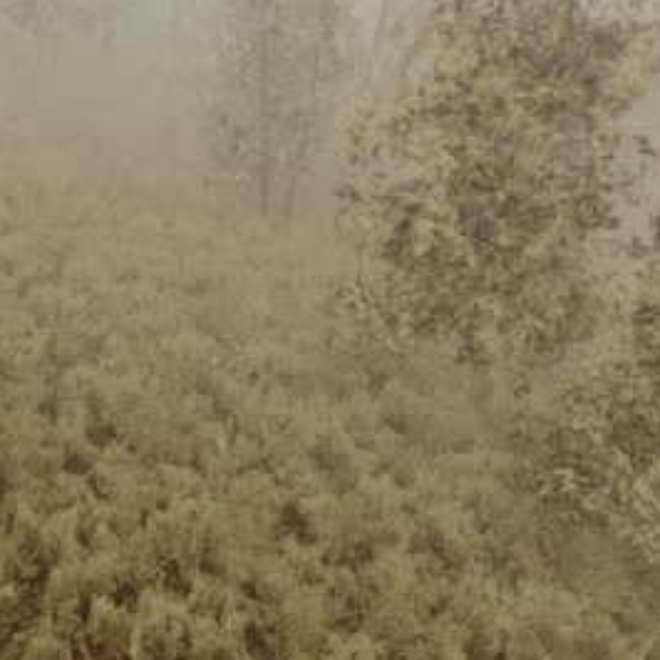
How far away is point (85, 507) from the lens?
6.52 m

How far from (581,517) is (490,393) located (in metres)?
2.43

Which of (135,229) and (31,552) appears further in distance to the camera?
(135,229)

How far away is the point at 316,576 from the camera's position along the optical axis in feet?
21.8

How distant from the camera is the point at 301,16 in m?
12.0

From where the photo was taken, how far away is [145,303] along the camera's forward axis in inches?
392

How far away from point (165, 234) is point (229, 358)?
3627mm

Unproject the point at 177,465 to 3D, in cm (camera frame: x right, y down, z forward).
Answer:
(-150, 129, 765)

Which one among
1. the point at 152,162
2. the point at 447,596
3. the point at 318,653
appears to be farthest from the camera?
the point at 152,162

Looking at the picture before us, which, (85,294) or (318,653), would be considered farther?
(85,294)

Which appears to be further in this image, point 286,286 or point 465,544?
point 286,286

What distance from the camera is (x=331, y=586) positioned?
6.36 metres

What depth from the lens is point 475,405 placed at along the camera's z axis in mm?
9853

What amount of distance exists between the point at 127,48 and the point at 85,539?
19468mm

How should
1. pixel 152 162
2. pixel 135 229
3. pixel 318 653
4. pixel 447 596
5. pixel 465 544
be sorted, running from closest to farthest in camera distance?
1. pixel 318 653
2. pixel 447 596
3. pixel 465 544
4. pixel 135 229
5. pixel 152 162

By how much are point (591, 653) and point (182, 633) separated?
10.6 feet

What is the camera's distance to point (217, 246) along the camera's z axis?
11179 millimetres

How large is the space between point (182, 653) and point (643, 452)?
4.45 meters

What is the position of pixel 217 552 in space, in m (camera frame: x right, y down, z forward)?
(-0.94, 1.76, 6.49)

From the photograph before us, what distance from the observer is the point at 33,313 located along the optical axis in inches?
354

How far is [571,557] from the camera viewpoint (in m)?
7.48

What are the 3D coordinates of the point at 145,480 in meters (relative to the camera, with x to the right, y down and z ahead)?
(-1.70, 1.35, 7.16)

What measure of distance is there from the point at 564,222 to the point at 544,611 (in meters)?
3.10
